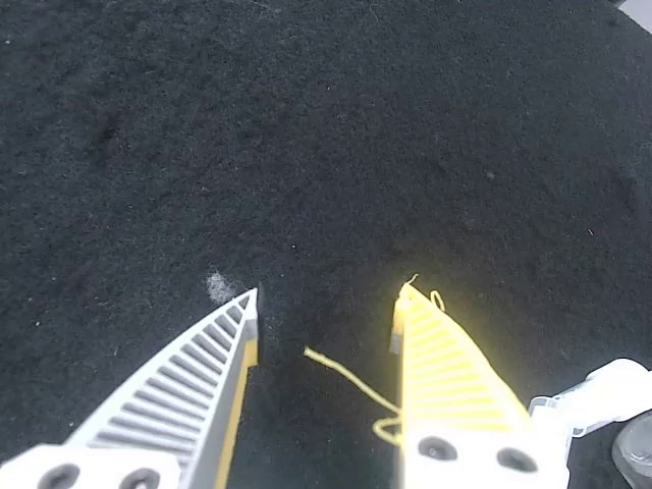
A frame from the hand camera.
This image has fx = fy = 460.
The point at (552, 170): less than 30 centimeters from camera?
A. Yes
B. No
A
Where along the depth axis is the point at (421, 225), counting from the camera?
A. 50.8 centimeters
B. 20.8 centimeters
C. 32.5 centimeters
B
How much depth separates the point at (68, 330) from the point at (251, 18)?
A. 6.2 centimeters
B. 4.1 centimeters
A
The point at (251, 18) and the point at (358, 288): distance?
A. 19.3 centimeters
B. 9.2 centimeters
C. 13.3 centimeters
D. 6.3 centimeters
C
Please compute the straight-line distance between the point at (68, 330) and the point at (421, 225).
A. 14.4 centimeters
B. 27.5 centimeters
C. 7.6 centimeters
A
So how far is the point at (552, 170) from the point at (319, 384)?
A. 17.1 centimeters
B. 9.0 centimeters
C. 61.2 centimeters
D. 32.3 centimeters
A
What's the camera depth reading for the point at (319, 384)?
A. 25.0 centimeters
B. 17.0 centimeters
B
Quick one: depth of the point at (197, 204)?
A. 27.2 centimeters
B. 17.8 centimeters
B
